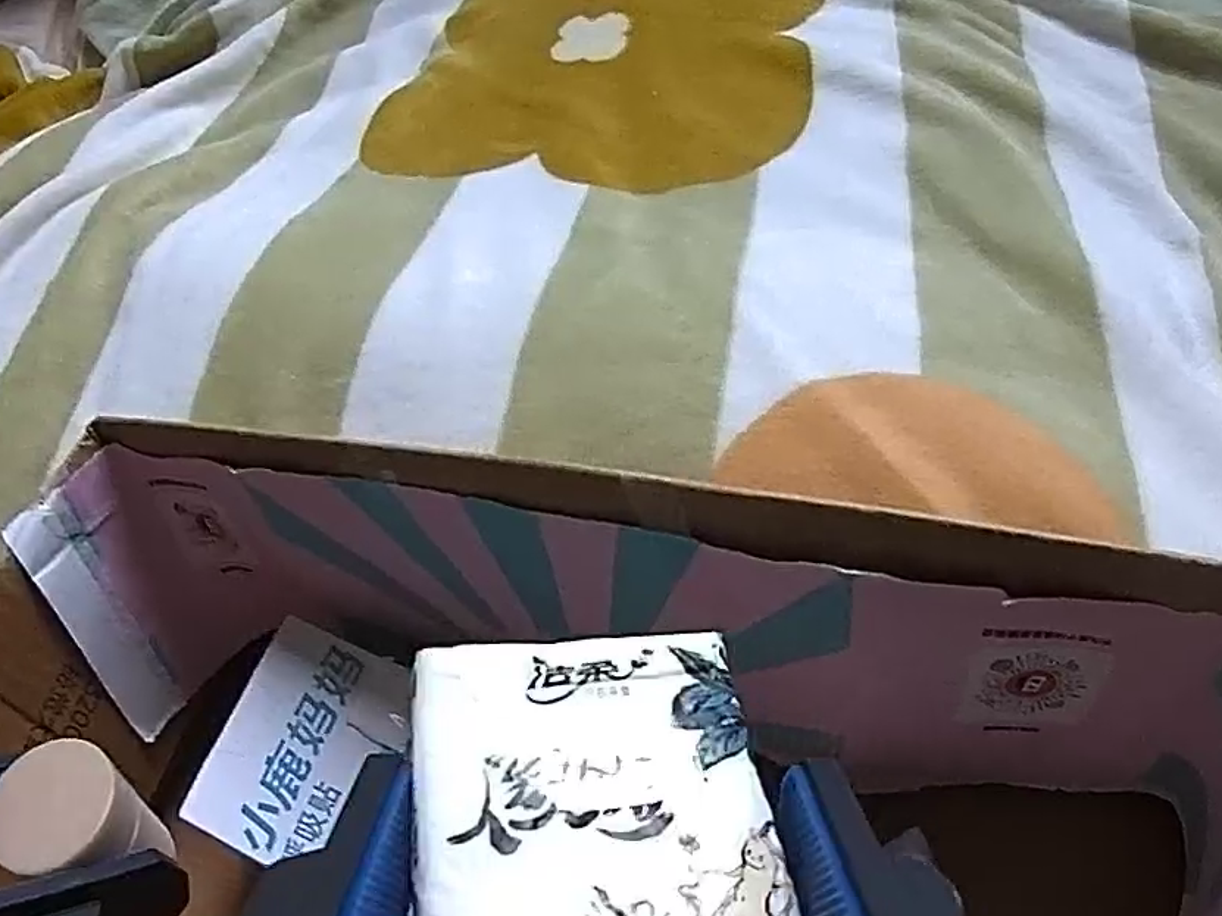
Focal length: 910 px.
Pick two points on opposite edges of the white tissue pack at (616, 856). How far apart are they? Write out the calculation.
Physical span ≈ 4.4 cm
Edges: (414, 874), (778, 843)
Apparent span = √((778 − 414)² + (874 − 843)²) = 365 px
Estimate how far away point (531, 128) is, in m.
0.409
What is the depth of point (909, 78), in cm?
37.5
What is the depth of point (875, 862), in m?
0.092
